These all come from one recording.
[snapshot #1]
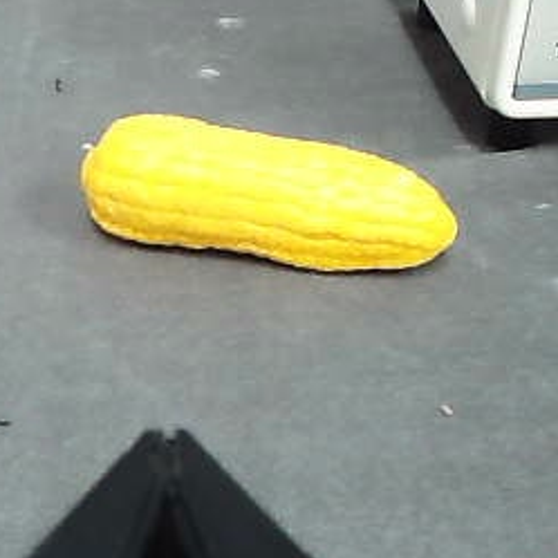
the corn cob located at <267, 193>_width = 4 centimeters
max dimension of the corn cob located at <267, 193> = 14 centimeters
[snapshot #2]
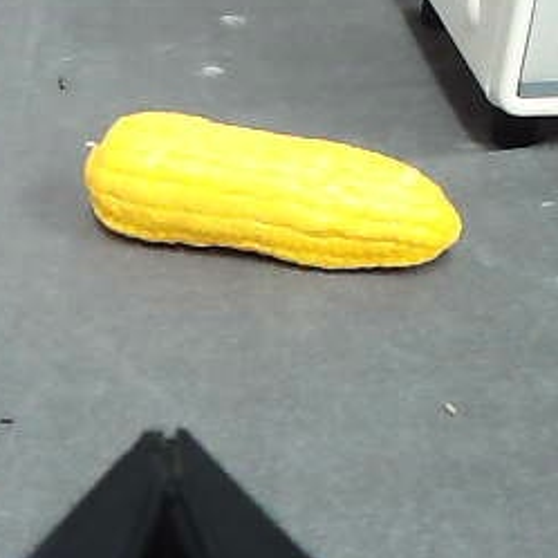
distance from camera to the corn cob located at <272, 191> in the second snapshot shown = 35 centimeters
